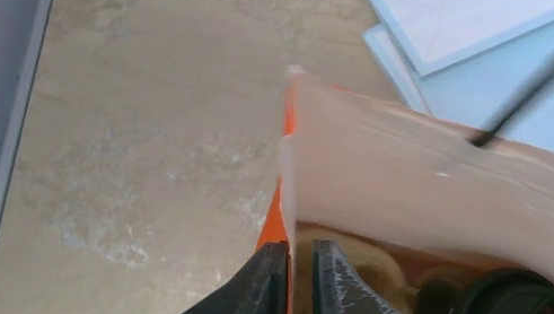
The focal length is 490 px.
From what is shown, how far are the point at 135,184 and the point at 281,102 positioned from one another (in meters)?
0.141

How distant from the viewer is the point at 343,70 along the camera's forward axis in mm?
432

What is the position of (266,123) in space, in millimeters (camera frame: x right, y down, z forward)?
(-8, -29, 425)

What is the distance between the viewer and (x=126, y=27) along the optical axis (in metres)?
0.451

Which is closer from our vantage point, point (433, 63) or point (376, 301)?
point (376, 301)

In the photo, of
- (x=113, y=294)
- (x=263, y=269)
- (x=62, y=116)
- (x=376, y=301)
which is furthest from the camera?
(x=62, y=116)

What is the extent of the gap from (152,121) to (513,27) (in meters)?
0.326

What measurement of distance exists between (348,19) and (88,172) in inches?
10.33

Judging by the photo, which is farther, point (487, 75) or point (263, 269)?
point (487, 75)

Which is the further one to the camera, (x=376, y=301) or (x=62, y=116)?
(x=62, y=116)

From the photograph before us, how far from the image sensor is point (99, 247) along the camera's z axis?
0.408m

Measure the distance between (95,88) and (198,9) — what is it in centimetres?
11.4

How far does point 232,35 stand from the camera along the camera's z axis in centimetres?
44.4

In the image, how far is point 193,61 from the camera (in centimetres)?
44.1

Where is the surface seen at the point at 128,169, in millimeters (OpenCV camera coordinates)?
(-124, 11, 422)

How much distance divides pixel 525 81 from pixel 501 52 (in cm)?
3.3

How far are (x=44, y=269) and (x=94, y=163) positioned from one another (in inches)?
3.66

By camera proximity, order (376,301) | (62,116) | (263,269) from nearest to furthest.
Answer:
(376,301)
(263,269)
(62,116)

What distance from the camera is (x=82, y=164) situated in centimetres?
42.5

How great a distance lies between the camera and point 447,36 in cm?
41.5

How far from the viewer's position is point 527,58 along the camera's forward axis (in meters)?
0.411

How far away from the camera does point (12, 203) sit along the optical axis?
0.420 m

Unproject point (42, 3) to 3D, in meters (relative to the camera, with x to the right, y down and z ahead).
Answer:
(-0.213, -0.140, 0.469)
